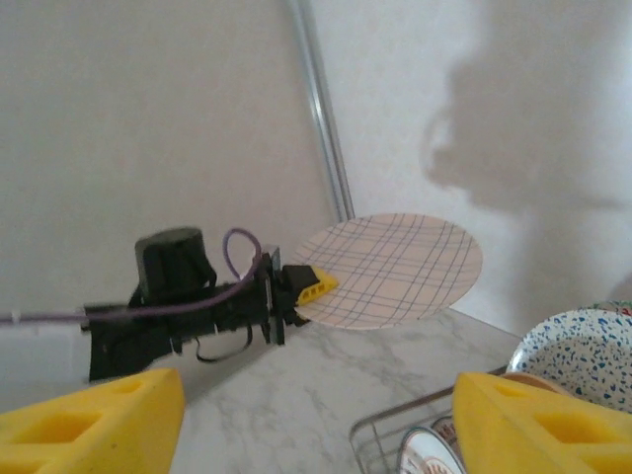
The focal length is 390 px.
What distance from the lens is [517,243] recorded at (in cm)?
59.6

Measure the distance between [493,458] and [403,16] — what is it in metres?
0.633

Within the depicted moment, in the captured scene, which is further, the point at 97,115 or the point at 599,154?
the point at 97,115

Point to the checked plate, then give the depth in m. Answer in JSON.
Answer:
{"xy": [395, 268], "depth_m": 0.486}

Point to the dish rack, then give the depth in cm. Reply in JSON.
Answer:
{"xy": [395, 427], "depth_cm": 58.9}

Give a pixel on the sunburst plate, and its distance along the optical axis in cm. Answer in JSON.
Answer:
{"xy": [434, 456], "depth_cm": 39.7}

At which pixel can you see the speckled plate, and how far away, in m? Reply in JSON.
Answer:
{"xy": [584, 356], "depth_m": 0.408}

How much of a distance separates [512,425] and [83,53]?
2.271ft

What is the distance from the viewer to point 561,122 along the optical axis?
467mm

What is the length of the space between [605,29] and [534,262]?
1.044 ft

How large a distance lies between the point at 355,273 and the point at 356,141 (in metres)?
0.389

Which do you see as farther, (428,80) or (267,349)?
(267,349)

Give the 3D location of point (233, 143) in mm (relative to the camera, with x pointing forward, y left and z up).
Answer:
(742, 157, 185)

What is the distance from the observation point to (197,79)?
67.3 cm

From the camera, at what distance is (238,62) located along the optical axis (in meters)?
0.710

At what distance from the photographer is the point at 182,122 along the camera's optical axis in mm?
674

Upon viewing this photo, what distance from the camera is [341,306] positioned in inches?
17.51

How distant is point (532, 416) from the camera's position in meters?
0.068

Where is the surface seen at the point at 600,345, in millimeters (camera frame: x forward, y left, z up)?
(393, -291, -107)

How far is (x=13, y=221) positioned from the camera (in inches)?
21.94

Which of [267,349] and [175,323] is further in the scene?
[267,349]
